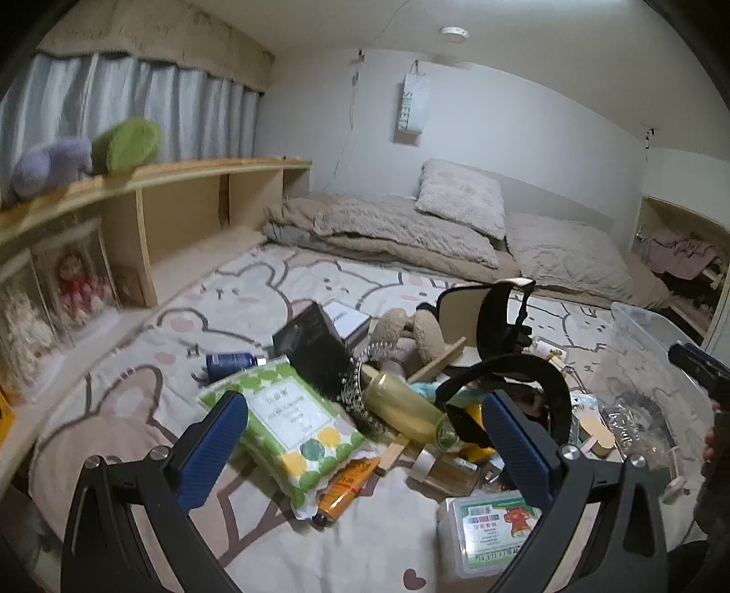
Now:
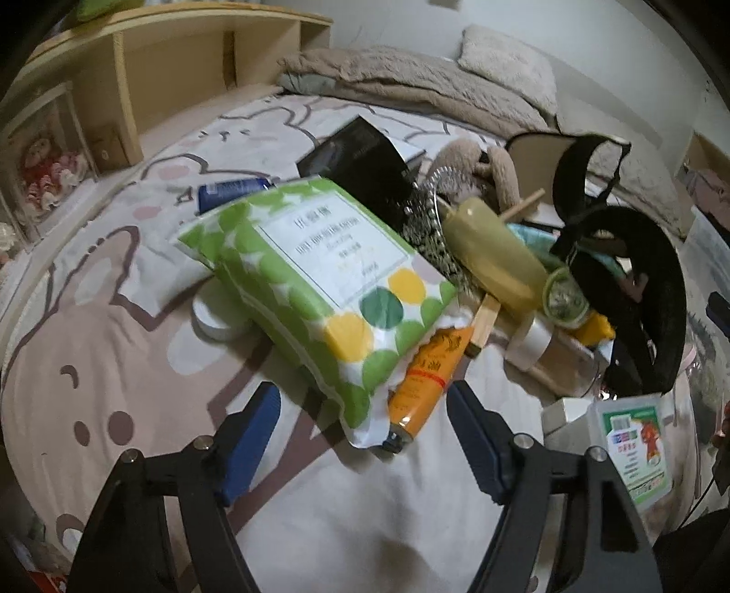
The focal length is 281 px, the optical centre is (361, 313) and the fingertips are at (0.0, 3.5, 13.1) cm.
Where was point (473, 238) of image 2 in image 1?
[383, 401]
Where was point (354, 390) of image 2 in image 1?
[296, 489]
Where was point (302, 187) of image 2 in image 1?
[272, 373]
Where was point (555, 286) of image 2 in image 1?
[442, 427]
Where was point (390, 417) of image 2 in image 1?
[319, 506]
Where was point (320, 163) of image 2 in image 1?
[287, 343]
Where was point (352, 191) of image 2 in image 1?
[303, 373]
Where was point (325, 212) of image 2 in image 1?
[284, 393]
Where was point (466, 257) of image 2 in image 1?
[380, 412]
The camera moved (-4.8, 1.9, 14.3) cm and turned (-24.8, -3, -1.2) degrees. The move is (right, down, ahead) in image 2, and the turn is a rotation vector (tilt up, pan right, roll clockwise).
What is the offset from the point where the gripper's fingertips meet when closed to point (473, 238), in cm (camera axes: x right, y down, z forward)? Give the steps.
Match in image 1: (383, 401)
Lens distortion: too large to triangulate
Estimated depth ≈ 21.0 cm
Right of the camera ≈ 9.1 cm
Down from the camera ≈ -6.1 cm
Offset = (right, down, depth) - fingertips = (9.1, -6.1, 21.0) - (0.0, 3.5, 13.1) = (9.1, -9.6, 7.9) cm
Between the fingers? no
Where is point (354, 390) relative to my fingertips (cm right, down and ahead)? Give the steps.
Match in image 1: (296, 489)
Lens distortion: too large to triangulate
Estimated depth ≈ 13.2 cm
Right of the camera = (x - centre x) · depth / focal length = (354 - 361) · 13.2 / 281 = -0.3 cm
Down from the camera = (y - centre y) · depth / focal length = (390 - 313) · 13.2 / 281 = 3.6 cm
Offset = (right, down, depth) - fingertips = (-0.3, 3.6, 13.2) - (0.0, 3.5, 13.1) = (-0.3, 0.1, 0.1) cm
Between the fingers? yes
